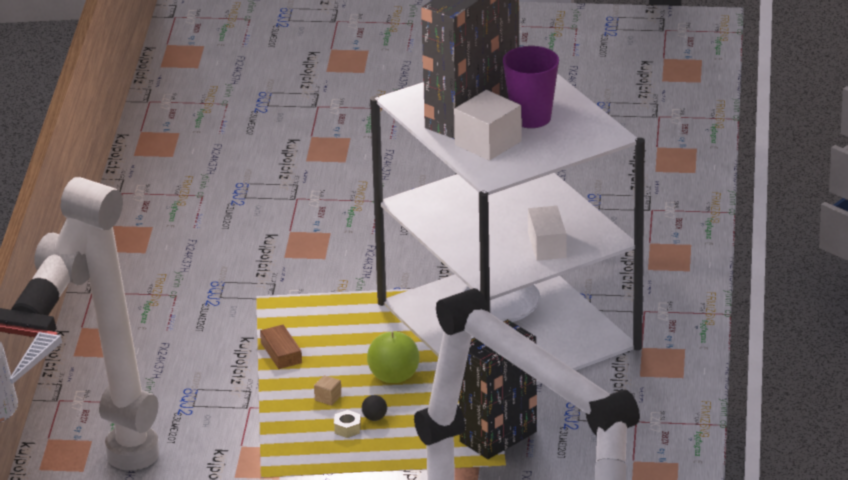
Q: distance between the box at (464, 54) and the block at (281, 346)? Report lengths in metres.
0.58m.
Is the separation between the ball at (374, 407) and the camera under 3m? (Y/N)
N.
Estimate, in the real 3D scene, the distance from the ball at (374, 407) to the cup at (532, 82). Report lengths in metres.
0.55m.
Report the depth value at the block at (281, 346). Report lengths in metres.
5.65m.
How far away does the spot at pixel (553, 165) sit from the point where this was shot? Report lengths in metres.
5.40m.
